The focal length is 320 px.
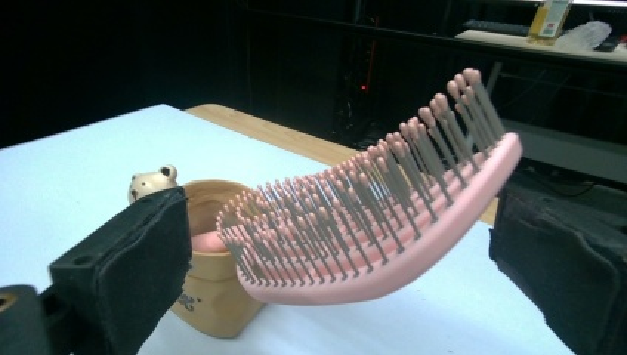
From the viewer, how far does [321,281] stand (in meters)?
0.083

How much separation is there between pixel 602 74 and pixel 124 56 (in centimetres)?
138.0

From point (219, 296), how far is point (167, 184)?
6.9cm

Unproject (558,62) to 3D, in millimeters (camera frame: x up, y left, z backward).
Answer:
(289, -618, -803)

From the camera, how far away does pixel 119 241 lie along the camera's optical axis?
0.063m

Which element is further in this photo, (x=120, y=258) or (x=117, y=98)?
(x=117, y=98)

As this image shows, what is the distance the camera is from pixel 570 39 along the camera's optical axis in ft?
2.997

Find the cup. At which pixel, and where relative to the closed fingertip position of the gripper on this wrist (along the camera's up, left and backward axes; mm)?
[210, 295], offset (-59, 66, -67)

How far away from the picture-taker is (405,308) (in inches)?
9.24

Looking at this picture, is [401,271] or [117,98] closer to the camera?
[401,271]

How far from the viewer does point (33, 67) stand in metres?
0.892

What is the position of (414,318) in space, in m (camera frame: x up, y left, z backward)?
(-0.100, -0.072, -0.227)

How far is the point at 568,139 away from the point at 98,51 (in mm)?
1778

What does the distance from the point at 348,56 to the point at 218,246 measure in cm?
166.7

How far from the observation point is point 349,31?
1.039 m

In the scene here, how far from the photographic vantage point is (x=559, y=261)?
0.216 ft

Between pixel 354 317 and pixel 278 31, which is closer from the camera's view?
pixel 354 317

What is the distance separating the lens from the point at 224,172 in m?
0.380
